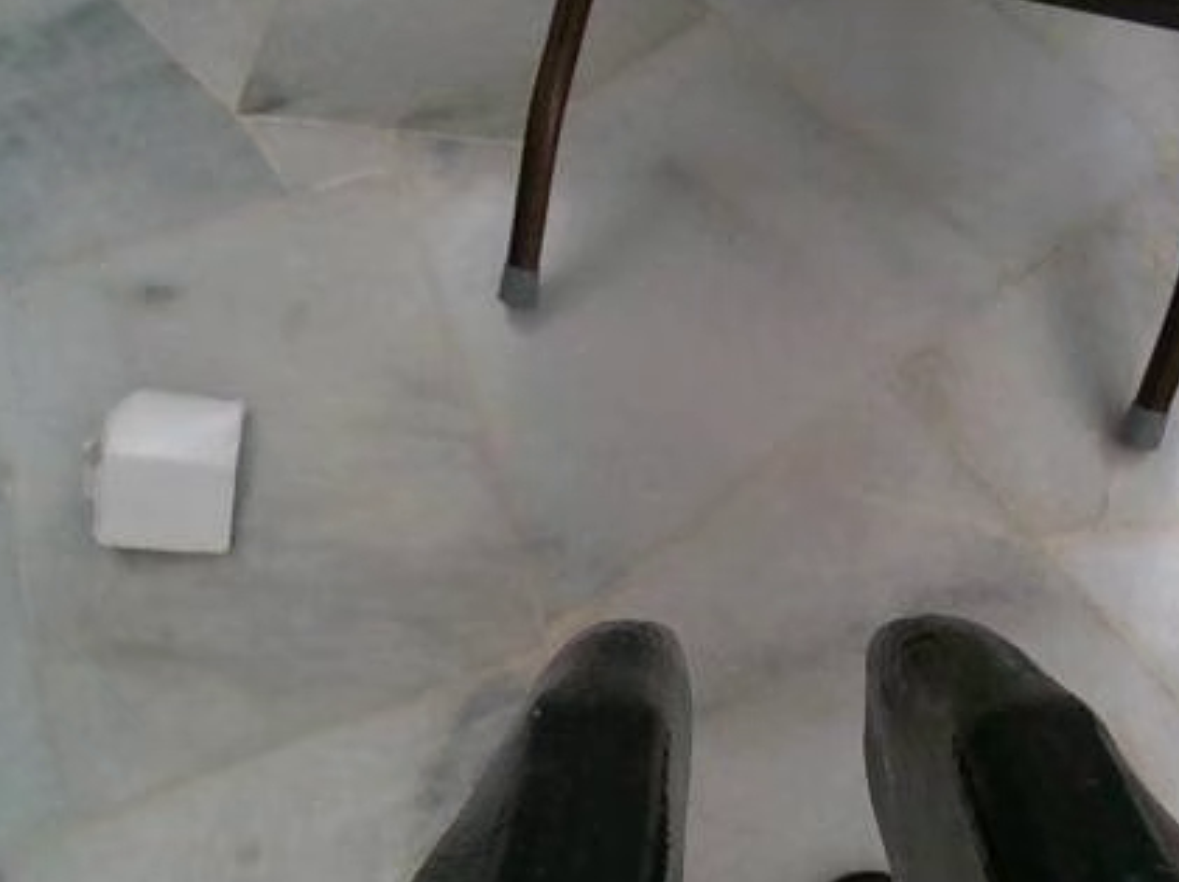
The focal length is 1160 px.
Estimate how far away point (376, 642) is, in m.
0.717
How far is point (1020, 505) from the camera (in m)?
0.717
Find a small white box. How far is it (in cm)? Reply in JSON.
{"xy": [166, 466], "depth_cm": 73.4}
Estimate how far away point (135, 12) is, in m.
0.843
